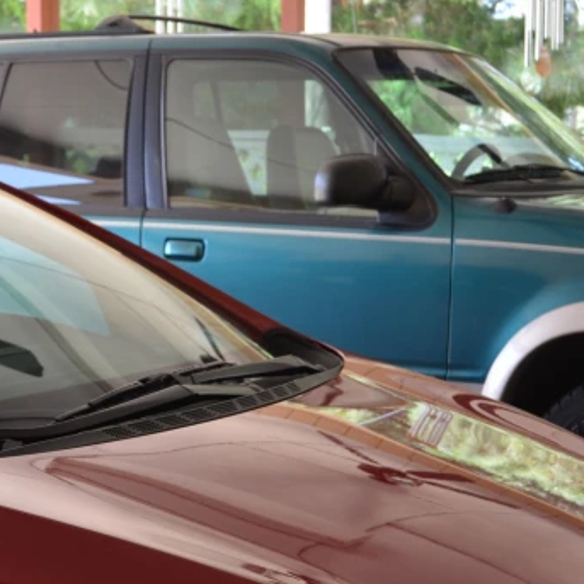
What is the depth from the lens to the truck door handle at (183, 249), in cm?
547.7
